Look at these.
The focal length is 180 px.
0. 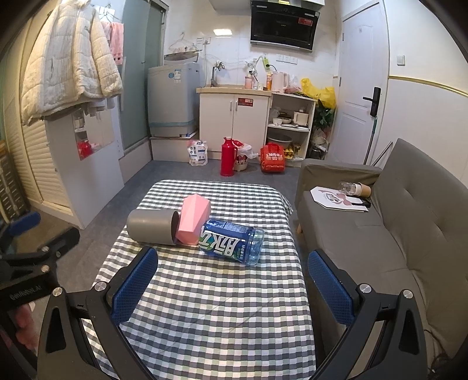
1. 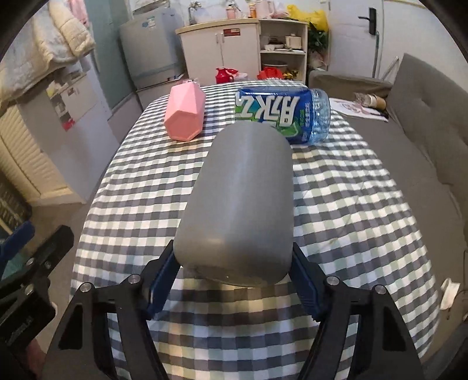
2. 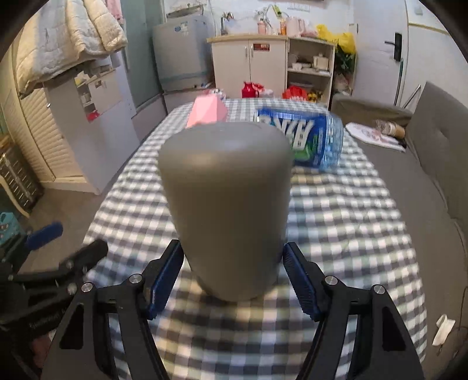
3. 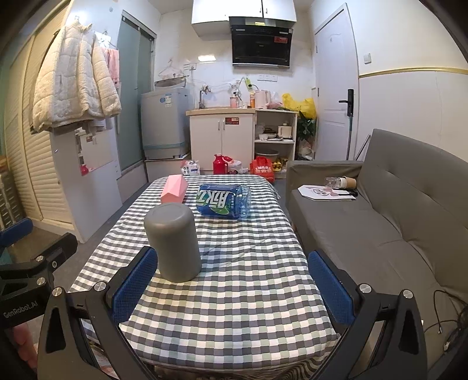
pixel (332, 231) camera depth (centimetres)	65.9
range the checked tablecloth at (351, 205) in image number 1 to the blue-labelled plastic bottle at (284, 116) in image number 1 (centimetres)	11.7
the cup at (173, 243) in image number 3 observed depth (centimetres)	20.7
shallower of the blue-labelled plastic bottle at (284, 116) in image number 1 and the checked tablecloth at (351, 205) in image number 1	checked tablecloth
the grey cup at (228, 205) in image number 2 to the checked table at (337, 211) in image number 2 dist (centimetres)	15.2
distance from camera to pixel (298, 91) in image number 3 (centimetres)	198.1
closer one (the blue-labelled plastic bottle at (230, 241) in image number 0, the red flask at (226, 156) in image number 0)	blue-labelled plastic bottle
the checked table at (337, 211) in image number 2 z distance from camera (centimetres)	17.1
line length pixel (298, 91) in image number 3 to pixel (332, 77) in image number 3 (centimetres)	62.8
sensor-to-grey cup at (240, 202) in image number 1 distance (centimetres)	8.9
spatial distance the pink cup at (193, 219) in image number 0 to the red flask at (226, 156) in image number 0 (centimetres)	130.4
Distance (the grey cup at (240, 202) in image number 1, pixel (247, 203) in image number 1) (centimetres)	0.4
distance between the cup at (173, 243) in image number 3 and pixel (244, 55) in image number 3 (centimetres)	236.5
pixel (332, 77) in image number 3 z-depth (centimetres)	139.5
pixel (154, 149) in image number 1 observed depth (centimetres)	24.3
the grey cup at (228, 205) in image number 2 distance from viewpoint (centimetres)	6.9
